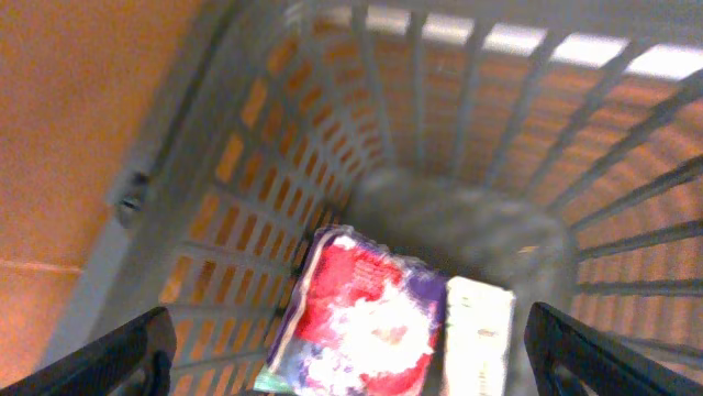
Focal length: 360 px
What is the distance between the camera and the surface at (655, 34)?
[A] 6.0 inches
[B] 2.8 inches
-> A
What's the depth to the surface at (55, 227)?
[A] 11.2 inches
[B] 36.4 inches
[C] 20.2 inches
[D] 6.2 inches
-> A
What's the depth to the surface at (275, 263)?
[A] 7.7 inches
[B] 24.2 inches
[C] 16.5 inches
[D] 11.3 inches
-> D
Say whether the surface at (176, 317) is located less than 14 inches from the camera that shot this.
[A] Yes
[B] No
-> A
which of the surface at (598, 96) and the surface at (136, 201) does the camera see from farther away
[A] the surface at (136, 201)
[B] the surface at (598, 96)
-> B
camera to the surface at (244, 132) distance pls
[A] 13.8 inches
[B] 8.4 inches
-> B
